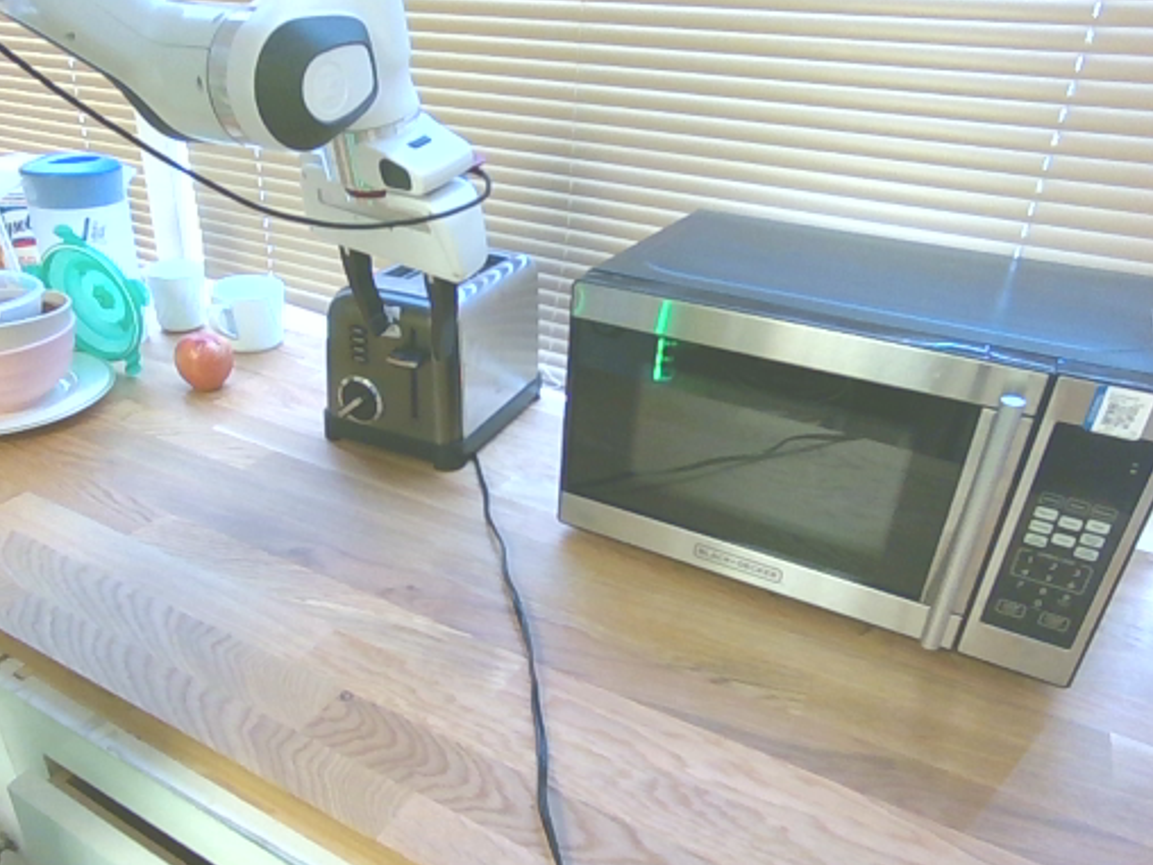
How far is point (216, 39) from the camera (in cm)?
60.1
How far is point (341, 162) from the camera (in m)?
0.71
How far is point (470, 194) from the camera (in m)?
0.71
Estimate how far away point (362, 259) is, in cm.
82.9
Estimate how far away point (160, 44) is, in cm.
62.9
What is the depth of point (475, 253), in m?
0.73
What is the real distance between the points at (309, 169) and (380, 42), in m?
0.16
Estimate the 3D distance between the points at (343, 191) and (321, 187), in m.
0.03
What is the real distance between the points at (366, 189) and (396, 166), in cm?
5.6
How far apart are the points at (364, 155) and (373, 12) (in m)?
0.10
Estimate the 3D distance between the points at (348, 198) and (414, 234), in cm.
8.2
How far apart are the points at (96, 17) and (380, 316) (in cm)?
35.0
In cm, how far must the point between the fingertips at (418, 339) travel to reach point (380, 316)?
4.5
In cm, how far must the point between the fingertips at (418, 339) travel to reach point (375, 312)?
4.9
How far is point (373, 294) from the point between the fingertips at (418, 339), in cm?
6.0
